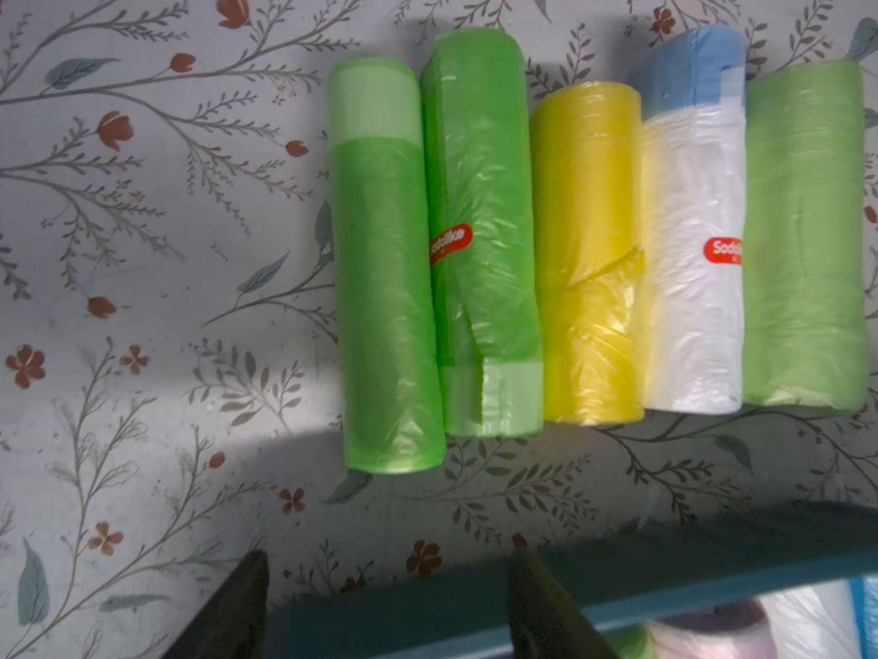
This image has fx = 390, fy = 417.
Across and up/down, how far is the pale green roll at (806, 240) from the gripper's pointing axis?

Right by 16.9 cm, up by 5.3 cm

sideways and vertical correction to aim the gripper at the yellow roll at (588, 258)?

Right by 7.9 cm, up by 4.8 cm

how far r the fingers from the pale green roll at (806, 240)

20.1 cm

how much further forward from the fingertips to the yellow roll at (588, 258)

8.7 cm

